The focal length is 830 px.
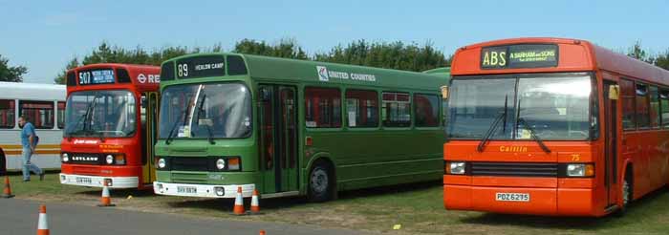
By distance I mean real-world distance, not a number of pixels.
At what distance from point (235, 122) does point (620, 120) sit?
620 centimetres

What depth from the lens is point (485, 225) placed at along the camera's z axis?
12320 millimetres

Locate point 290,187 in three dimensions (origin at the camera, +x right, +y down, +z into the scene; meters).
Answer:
(-0.81, 1.28, 15.03)

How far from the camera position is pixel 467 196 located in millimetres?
11867

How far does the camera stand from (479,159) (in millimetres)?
11781

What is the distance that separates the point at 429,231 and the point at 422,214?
2.04 m

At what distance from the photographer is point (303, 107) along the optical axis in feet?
50.1

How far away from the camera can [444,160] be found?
40.0 ft

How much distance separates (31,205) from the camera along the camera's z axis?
15.4 meters

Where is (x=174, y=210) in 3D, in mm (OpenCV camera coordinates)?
(-2857, 1663, 14773)

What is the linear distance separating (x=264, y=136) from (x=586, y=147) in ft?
18.5

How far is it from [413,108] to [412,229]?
22.7 ft

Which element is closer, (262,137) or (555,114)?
(555,114)

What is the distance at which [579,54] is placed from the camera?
11500 mm

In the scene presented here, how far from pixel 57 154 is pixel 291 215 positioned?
1348 cm

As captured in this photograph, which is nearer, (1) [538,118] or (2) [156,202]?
(1) [538,118]

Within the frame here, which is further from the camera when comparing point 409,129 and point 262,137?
point 409,129

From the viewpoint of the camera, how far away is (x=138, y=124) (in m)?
16.8

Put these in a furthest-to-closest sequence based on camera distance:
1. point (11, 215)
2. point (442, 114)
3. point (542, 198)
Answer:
point (442, 114) → point (11, 215) → point (542, 198)

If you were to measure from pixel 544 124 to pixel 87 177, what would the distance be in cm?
972

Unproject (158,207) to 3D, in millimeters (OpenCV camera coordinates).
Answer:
(-3255, 1667, 15281)

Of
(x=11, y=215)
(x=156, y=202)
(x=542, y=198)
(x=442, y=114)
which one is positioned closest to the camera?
(x=542, y=198)

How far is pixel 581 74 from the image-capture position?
1143 cm
